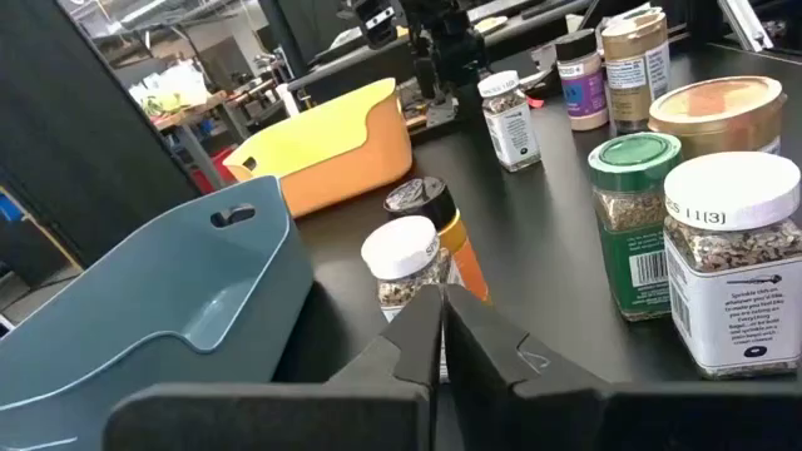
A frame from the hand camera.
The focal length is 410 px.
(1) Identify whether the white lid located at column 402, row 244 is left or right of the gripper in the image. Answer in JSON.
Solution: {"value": "left"}
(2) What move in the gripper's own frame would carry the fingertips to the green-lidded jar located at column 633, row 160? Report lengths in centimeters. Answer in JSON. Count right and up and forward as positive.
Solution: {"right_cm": 10.6, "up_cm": 1.8, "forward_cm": 10.9}
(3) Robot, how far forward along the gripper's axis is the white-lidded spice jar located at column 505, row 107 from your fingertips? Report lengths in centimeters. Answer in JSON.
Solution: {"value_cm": 37.7}
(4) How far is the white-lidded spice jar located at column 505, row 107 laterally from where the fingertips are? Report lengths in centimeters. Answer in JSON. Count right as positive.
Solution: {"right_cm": 10.1}
